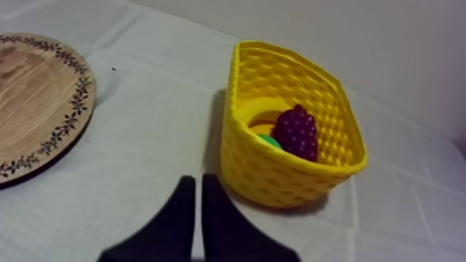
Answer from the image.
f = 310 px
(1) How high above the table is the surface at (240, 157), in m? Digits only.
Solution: 0.064
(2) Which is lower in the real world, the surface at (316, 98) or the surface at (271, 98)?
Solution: surface at (271, 98)
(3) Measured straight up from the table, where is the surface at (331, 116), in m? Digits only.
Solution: 0.060
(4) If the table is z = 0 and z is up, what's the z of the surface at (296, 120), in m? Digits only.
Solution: 0.047
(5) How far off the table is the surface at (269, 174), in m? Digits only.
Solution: 0.067
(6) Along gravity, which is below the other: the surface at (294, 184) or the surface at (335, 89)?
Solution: surface at (294, 184)
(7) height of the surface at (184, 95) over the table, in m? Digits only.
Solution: 0.000
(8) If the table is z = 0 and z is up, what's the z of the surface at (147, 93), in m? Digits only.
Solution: 0.000
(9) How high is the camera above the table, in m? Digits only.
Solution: 0.289
